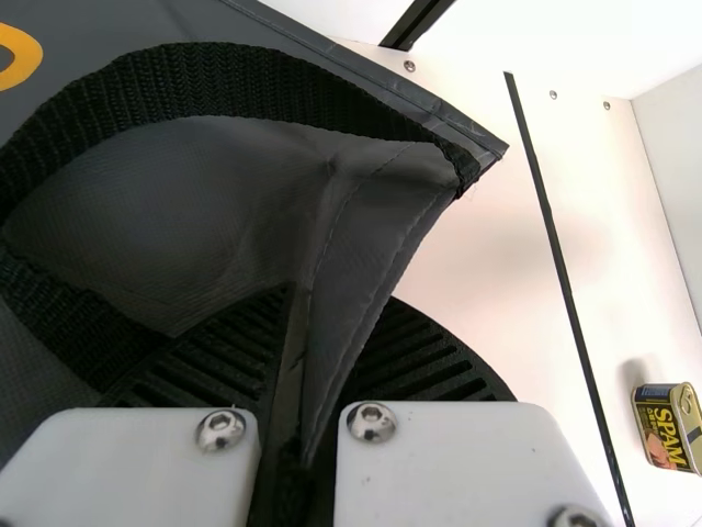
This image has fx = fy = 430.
Q: Which object lies further away from the lens, pixel x=565, y=24 or pixel x=640, y=55?
A: pixel x=640, y=55
Q: Could you check if pixel x=563, y=123 is closer to the camera than 95 centimetres?
A: yep
Q: Measure how far pixel x=563, y=123 and pixel x=556, y=331 are from each other. Roughly is fine. Write numbers in words.
A: thirty centimetres
Q: Depth to pixel x=431, y=68, please. Roughly is fine. Write numbers in words.
A: forty-eight centimetres
Q: Less than 36 centimetres between the lens and pixel x=593, y=38?
A: nope
